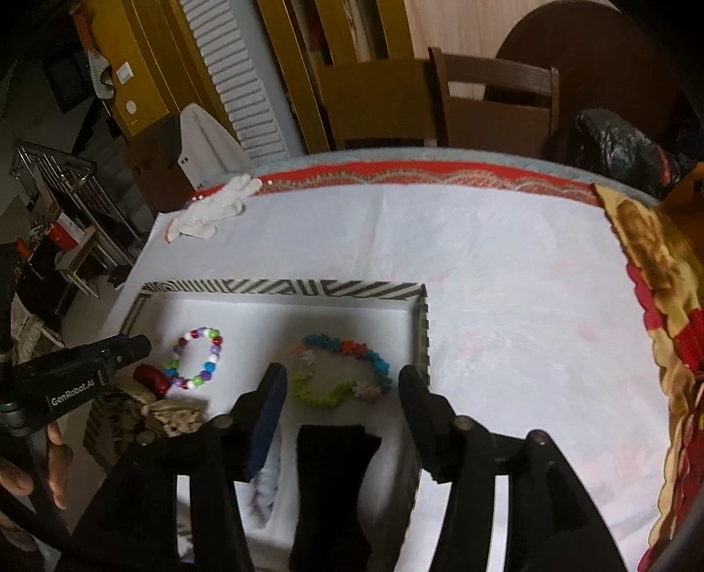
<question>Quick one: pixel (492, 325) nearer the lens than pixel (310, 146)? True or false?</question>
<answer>true</answer>
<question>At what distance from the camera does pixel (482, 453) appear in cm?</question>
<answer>The camera's distance to pixel (482, 453) comes out to 5.9 centimeters.</answer>
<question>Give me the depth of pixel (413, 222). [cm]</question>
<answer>The z-distance from the camera to pixel (413, 222) is 28.5 centimeters.</answer>
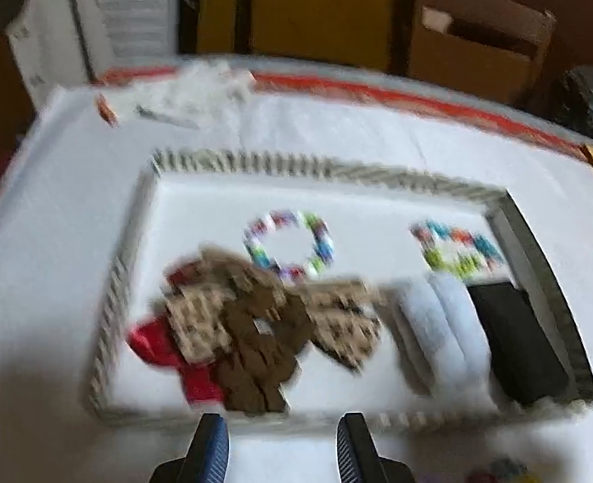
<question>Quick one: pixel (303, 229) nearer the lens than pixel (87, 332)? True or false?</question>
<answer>false</answer>
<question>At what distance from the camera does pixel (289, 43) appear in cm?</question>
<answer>The camera's distance to pixel (289, 43) comes out to 97.7 centimeters.</answer>
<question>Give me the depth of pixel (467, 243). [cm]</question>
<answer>The z-distance from the camera to pixel (467, 243) is 37.4 centimeters.</answer>
